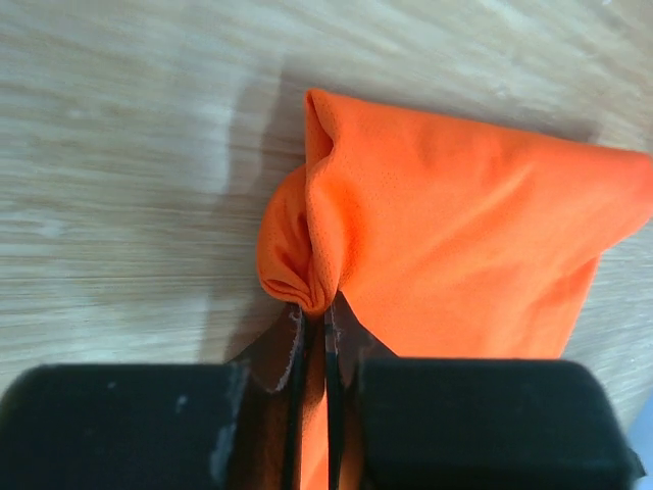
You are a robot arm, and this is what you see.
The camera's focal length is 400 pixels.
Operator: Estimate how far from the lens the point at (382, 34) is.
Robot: The depth is 0.140 m.
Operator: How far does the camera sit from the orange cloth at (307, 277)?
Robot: I'd estimate 0.132 m.
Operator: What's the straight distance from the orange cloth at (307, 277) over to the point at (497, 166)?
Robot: Estimated: 0.092 m.
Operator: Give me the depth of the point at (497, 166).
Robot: Roughly 0.163 m from the viewpoint.
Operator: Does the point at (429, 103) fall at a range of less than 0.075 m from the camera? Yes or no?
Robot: no
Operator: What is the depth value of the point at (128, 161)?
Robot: The point at (128, 161) sits about 0.115 m away.
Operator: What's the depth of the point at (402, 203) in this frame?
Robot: 0.147 m or so.
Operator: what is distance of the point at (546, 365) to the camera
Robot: Roughly 0.034 m.
